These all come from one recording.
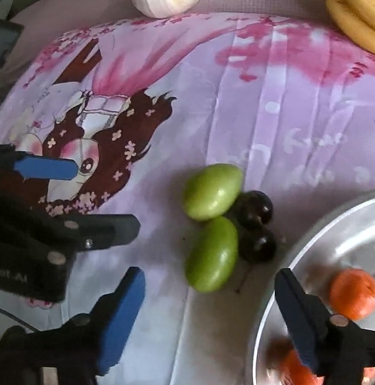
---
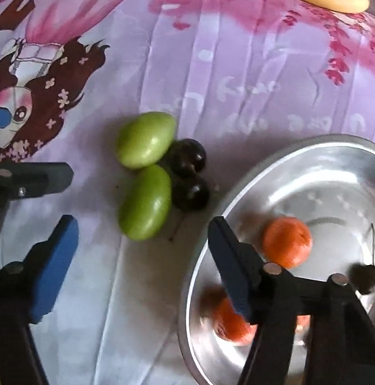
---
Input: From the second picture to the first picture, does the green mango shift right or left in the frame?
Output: right
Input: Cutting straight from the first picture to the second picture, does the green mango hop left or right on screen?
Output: left
